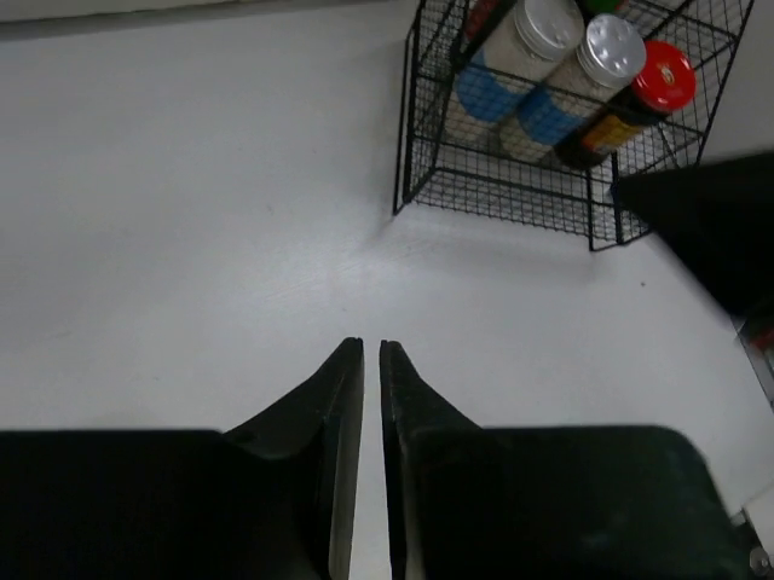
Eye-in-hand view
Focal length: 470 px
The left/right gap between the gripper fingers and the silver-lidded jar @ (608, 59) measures eighteen centimetres right.
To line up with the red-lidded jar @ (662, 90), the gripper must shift right.
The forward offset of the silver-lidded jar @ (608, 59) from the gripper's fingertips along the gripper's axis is twenty-nine centimetres.
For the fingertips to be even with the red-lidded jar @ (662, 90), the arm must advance thirty centimetres.
